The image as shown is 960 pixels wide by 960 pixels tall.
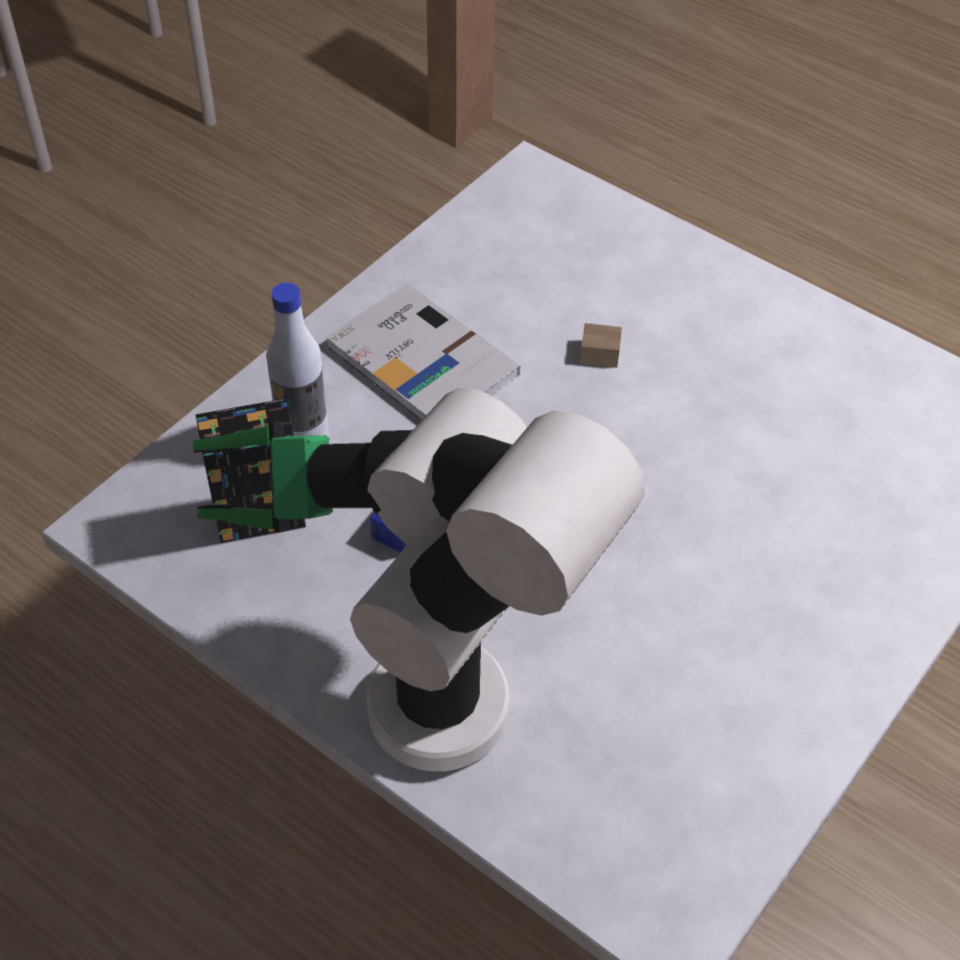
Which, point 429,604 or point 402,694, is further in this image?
point 402,694

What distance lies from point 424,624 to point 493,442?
17.1cm

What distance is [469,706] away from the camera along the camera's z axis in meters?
1.436

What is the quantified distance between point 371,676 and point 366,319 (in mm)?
528

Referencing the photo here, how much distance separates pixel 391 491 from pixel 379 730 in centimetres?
27.1

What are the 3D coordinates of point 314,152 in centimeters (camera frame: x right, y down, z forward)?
(-36.8, -72.9, 324.8)

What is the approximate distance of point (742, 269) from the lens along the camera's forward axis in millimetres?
1916

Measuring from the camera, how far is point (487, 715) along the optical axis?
4.759 feet

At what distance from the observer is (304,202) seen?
3141 mm

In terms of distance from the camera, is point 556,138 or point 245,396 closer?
point 245,396

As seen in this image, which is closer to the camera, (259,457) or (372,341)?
(259,457)

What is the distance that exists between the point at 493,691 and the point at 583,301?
2.004 ft

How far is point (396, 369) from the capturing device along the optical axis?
177.1 cm

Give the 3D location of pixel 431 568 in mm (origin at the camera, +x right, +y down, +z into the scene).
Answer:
(-41, 76, 1245)

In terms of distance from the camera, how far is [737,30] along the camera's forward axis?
3565mm

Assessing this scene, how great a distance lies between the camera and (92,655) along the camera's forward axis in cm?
241.6

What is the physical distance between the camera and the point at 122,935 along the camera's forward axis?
2.117 meters
